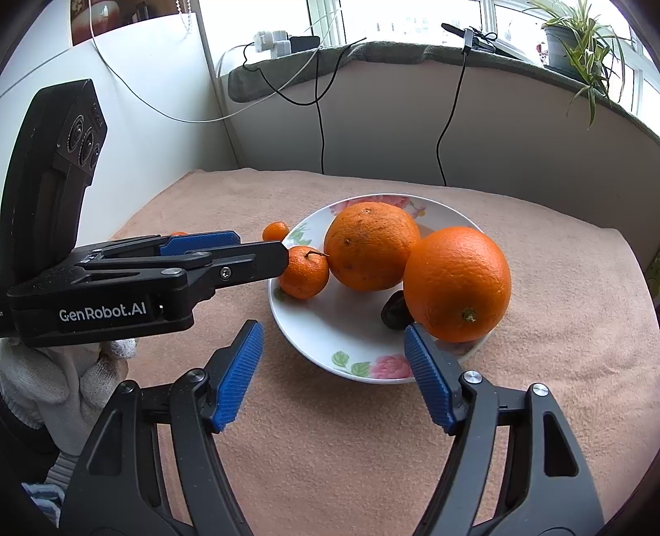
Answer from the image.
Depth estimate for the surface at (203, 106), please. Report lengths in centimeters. 44.5 cm
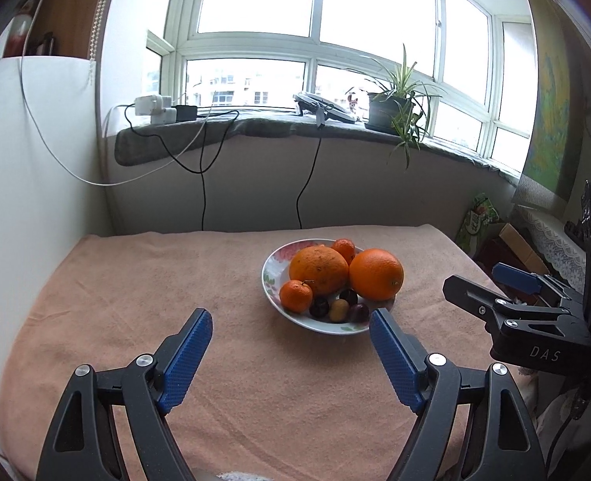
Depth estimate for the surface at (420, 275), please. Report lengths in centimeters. 36.7 cm
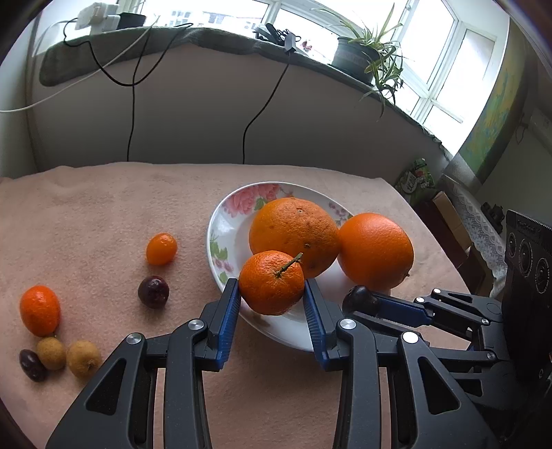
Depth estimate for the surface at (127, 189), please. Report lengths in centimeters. 19.3 cm
